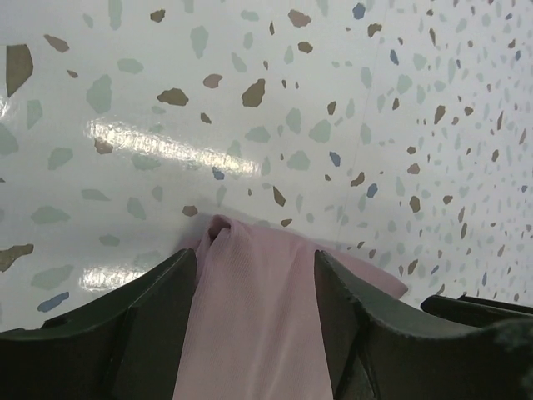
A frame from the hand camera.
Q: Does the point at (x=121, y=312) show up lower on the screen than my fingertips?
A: Yes.
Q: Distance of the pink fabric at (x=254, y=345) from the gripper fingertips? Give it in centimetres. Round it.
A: 12 cm.
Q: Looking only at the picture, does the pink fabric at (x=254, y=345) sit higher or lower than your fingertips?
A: Lower.
